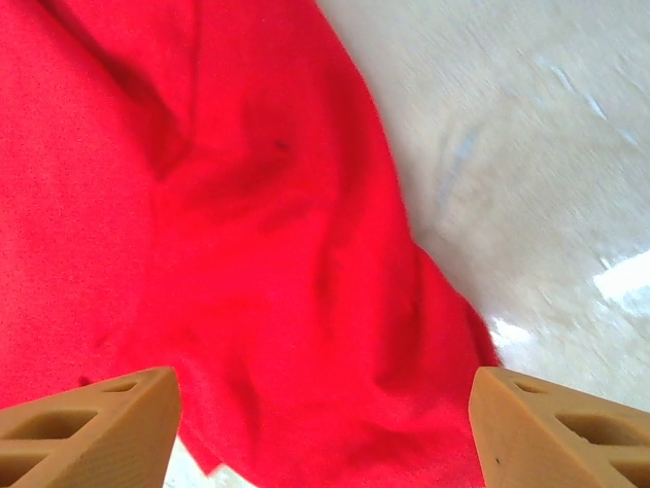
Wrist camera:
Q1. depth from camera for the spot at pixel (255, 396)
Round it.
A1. Close to 0.16 m.

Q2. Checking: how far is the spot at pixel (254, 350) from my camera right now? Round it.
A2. It's roughly 0.15 m from the lens.

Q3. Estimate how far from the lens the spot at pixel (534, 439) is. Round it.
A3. Roughly 0.07 m.

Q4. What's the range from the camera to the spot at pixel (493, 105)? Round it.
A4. Estimated at 0.11 m.

